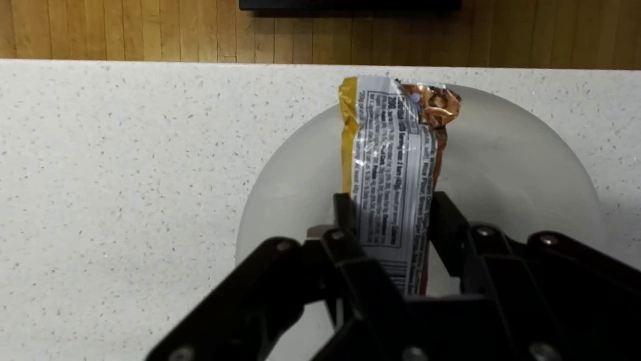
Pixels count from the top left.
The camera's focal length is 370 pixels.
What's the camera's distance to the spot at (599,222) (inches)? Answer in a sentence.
The spot at (599,222) lies at roughly 7.4 inches from the camera.
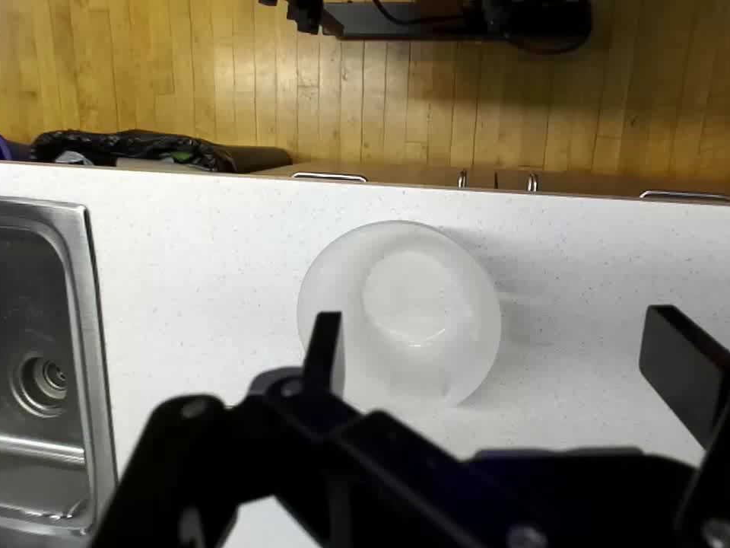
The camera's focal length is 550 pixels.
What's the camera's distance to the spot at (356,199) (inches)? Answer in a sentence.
The spot at (356,199) lies at roughly 23.6 inches from the camera.
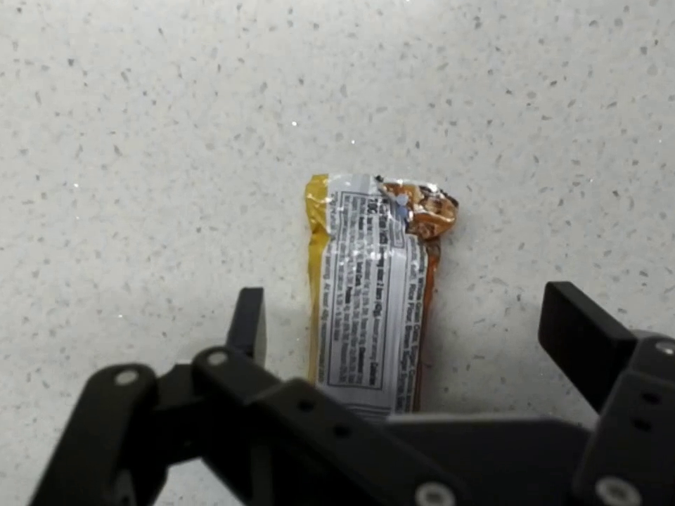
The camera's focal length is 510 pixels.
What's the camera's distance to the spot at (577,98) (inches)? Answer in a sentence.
The spot at (577,98) lies at roughly 7.4 inches from the camera.
